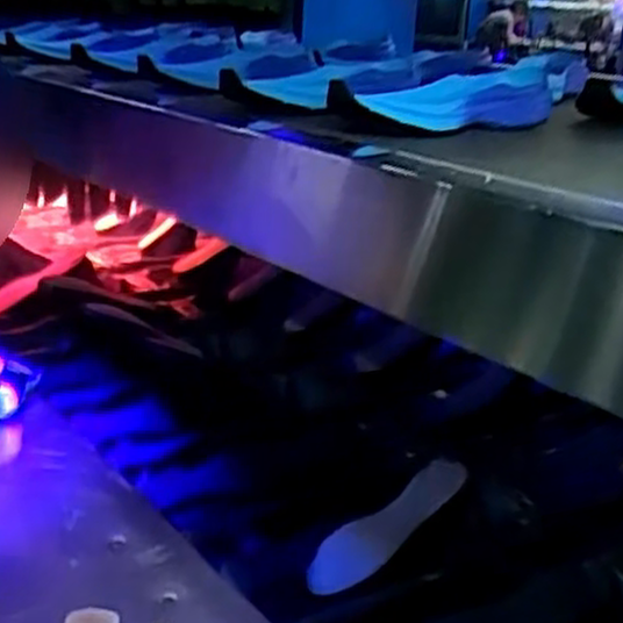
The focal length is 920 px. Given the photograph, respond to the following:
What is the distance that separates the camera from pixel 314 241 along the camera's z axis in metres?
0.672

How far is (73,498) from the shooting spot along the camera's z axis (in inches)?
39.44

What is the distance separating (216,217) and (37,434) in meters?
0.548

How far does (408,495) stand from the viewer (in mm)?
1014

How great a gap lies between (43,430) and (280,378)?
38.8cm

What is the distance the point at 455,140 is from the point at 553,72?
41.0cm

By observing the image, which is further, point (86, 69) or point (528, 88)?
point (86, 69)

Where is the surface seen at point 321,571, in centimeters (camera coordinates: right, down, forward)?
(1.0, 27.0, 95.1)

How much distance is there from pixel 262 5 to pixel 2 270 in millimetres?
782

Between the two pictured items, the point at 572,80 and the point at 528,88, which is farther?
the point at 572,80

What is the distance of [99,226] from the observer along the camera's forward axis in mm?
2154

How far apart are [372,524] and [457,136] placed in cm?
43.8

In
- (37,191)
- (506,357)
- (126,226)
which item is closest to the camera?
(506,357)

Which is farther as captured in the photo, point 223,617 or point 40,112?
point 40,112

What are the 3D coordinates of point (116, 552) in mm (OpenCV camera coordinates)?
(-197, 244, 919)

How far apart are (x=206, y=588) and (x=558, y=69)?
733mm

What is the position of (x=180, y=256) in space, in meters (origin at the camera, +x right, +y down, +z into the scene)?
(-0.291, -0.123, 2.044)

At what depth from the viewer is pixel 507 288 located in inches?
19.36

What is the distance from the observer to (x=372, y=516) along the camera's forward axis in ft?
3.289

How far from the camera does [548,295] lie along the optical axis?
0.472 m

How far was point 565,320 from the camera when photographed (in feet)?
1.533

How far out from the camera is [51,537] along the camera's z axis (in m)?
0.941

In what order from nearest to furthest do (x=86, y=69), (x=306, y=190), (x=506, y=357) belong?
1. (x=506, y=357)
2. (x=306, y=190)
3. (x=86, y=69)
